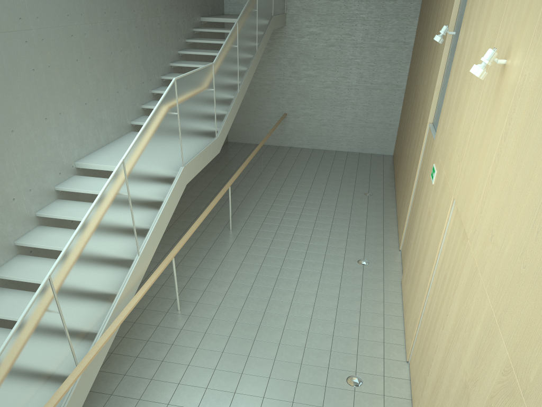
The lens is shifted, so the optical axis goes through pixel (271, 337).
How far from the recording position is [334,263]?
7.36 m

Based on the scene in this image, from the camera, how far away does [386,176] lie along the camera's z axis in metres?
10.9

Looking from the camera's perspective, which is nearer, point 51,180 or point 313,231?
point 51,180

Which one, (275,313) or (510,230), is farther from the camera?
(275,313)

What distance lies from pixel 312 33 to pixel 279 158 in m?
2.99

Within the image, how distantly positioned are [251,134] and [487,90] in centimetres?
1031

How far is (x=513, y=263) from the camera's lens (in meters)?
2.45

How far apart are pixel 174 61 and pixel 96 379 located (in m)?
6.96

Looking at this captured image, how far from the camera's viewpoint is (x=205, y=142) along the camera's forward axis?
662cm

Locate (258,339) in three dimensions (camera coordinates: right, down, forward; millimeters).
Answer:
(-157, 21, 5693)

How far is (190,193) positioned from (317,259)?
12.4 feet

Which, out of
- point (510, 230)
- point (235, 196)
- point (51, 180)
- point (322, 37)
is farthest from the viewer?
point (322, 37)

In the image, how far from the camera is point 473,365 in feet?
9.46

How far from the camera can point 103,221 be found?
4.18 metres

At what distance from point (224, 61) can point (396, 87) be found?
6.27m

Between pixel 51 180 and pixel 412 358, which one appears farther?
pixel 51 180

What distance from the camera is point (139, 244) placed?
4982mm

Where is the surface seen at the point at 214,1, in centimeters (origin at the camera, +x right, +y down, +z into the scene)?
(-131, -776, 1039)

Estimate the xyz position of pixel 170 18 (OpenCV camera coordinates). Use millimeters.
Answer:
(-1861, -5920, 8343)

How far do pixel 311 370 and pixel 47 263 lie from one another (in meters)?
3.28

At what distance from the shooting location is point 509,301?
7.94 feet

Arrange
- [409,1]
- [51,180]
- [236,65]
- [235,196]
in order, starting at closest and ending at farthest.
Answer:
[51,180] → [236,65] → [235,196] → [409,1]

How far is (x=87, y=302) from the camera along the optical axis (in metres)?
4.11
